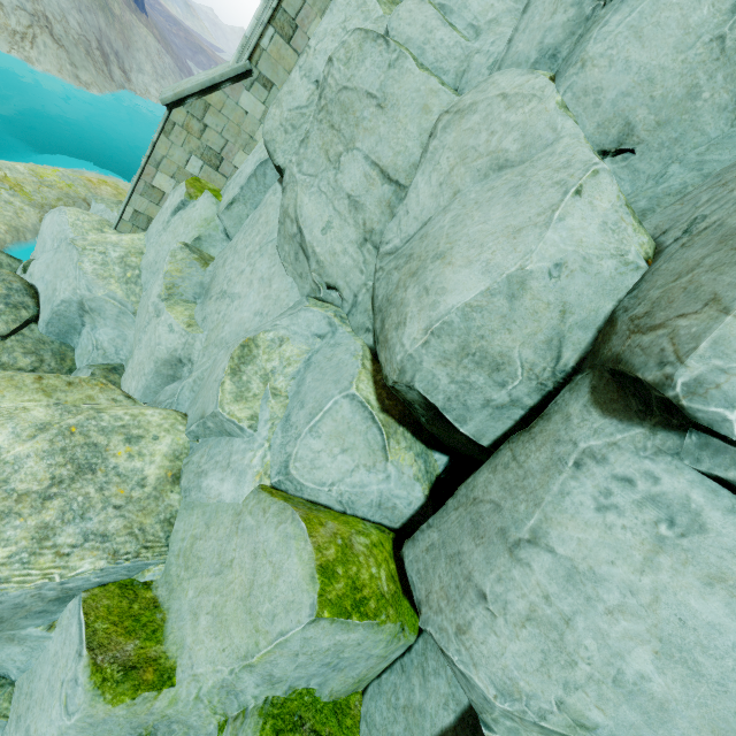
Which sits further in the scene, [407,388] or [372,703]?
[372,703]

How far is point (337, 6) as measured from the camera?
473 centimetres

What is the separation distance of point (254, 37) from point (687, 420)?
410 inches

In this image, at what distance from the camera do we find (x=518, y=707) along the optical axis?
167cm

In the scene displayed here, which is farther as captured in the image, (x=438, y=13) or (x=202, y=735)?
(x=438, y=13)

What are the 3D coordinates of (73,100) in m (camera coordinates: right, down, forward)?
(-20.26, -18.37, 25.28)

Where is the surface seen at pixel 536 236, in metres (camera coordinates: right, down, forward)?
(0.91, -0.71, 1.99)

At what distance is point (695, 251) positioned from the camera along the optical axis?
5.55 feet

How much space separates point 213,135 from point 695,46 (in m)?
9.63

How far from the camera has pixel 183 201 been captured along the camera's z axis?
774cm

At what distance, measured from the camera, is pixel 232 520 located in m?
3.20

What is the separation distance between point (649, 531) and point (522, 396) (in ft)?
3.18

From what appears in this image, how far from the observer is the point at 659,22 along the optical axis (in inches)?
85.7

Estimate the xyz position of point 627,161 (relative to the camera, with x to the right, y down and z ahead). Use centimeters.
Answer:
(178, -141, 252)

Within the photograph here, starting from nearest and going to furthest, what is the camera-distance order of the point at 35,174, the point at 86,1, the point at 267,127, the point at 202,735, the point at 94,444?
the point at 202,735, the point at 94,444, the point at 267,127, the point at 35,174, the point at 86,1

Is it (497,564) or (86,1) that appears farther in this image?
(86,1)

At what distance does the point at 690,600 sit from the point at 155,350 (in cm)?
654

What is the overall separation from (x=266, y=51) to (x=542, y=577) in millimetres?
10668

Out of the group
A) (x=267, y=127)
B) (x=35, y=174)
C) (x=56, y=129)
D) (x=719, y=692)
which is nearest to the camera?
(x=719, y=692)

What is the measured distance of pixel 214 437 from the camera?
384cm

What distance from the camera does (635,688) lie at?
1.48 metres

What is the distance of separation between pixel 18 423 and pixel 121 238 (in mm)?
6715

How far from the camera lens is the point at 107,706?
252 cm
